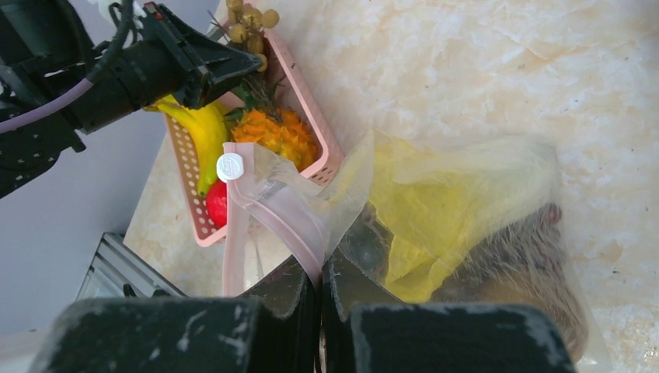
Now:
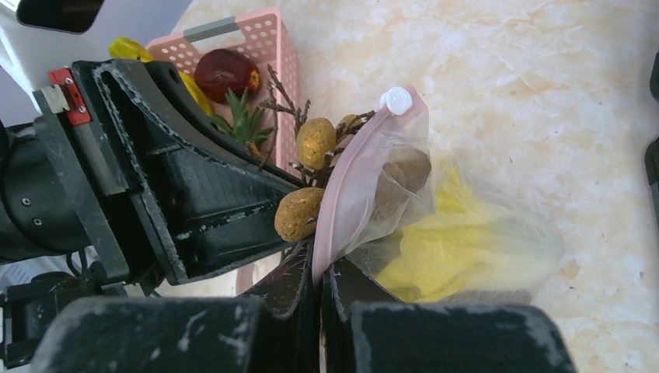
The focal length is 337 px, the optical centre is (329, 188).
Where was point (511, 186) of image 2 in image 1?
[532, 168]
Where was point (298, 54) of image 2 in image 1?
[301, 69]
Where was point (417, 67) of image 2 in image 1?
[417, 60]
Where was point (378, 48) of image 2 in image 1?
[376, 48]
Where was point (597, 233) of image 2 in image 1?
[640, 207]
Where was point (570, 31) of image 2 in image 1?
out of view
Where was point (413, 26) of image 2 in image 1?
[407, 18]
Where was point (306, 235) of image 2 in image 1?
moved
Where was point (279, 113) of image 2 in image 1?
hidden
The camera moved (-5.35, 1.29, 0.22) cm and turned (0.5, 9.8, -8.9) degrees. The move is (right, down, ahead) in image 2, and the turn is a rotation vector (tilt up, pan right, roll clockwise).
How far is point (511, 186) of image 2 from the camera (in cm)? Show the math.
Match in image 1: (532, 168)
Lens distortion: small
With the camera's turn undone = (532, 168) rotated by (-0.5, -9.8, 8.9) degrees = (461, 197)
Parallax in x = 461 - 511 = -50 px
Pixels from centre = 461 - 329 = 132 px
Depth = (focal length * move right - pixels from centre * move ahead) / parallax = (337 * (-5.35) - 132 * 0.22) / (-50) = (-1802.95 - 29.04) / (-50) = -1831.99 / (-50) = 36.6 cm
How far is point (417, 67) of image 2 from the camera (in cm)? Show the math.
Match in image 1: (417, 60)
Lens distortion: small
With the camera's turn undone = (417, 60) rotated by (-0.5, -9.8, 8.9) degrees = (375, 78)
Parallax in x = 375 - 417 = -42 px
Pixels from centre = 375 - 329 = 46 px
Depth = (focal length * move right - pixels from centre * move ahead) / parallax = (337 * (-5.35) - 46 * 0.22) / (-42) = (-1802.95 - 10.12) / (-42) = -1813.07 / (-42) = 43.2 cm
